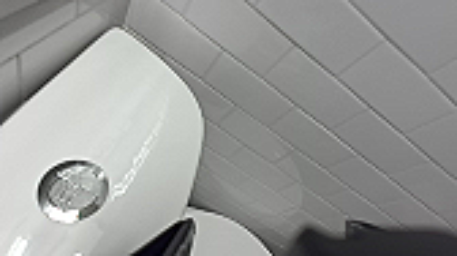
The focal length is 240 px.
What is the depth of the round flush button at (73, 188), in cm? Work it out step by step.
Real span ≈ 6.0 cm
Opposite edges: (73, 162), (73, 221)
Span in the image = 221 − 162 = 59 px
Distance from the camera = focal length × real span / span in the image = 240 × 6.0 / 59 = 24.4 cm
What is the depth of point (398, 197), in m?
0.496
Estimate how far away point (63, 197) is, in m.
0.235
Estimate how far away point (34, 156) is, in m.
0.241
